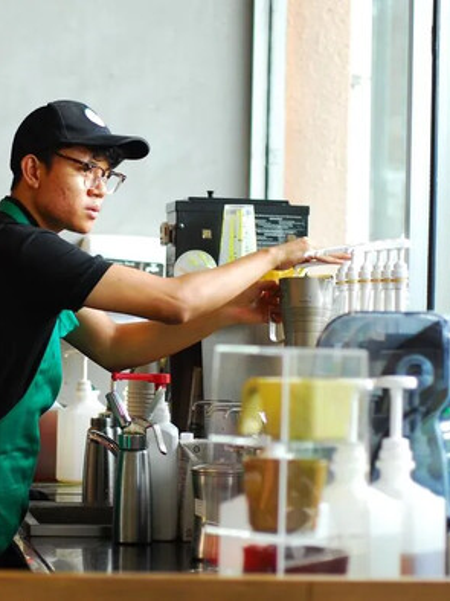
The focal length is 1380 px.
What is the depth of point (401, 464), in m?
1.976
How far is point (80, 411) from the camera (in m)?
4.184
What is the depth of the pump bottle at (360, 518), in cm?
190.1
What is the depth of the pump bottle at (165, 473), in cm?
302.7
